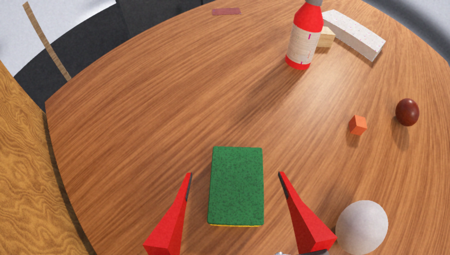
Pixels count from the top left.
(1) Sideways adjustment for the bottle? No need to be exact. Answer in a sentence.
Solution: I need to move sideways to line up with the bottle, and the move is 13 cm right.
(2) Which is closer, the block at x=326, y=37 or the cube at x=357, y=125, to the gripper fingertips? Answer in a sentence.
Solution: Of the block at x=326, y=37 and the cube at x=357, y=125, the one the claw is nearest to is the cube.
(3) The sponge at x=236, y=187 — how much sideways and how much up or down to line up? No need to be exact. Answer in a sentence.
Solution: The gripper is lined up with the sponge at x=236, y=187 once it moves 0 cm right and 3 cm down.
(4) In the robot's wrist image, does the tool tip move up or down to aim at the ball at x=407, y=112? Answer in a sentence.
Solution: To aim directly at the ball at x=407, y=112, the end effector must shift, in its own camera frame, up.
